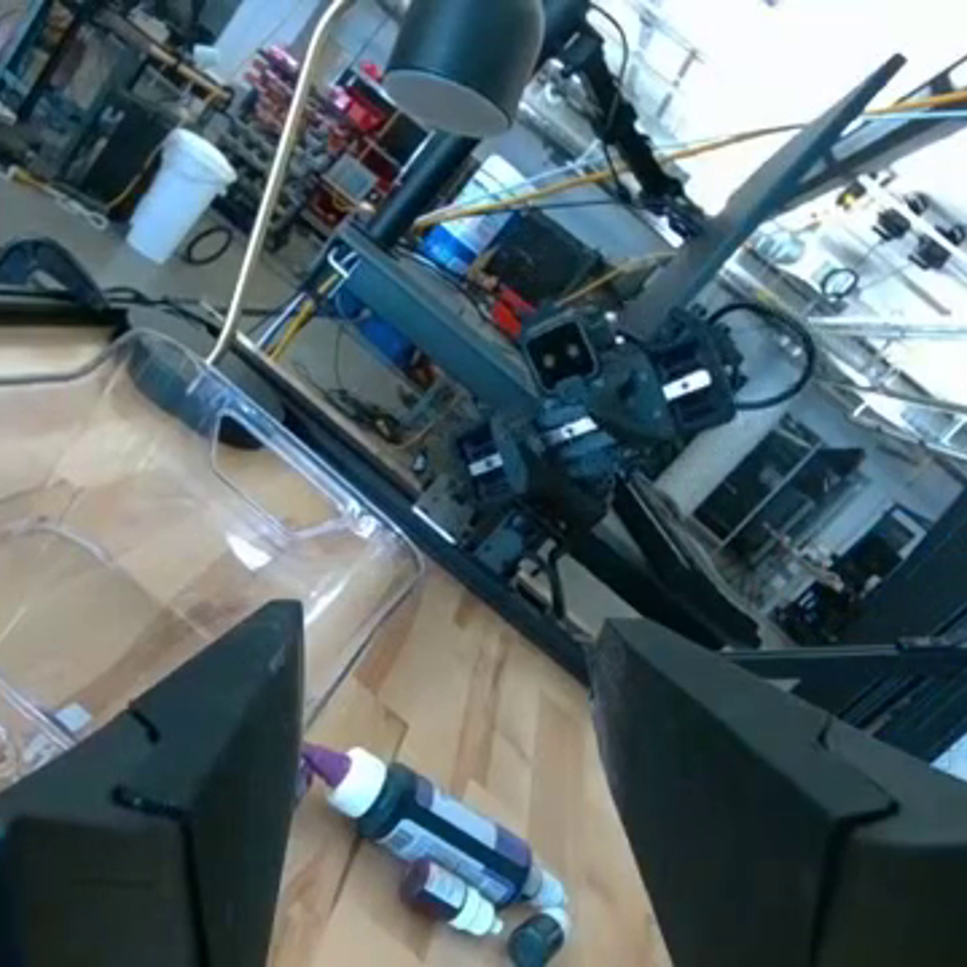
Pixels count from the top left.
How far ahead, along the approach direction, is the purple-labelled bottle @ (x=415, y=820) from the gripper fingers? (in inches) 8 inches
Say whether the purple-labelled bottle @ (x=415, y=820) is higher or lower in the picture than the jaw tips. lower
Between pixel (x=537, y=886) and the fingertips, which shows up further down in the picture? pixel (x=537, y=886)
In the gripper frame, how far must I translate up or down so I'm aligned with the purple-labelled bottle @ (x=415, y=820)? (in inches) 8 inches down
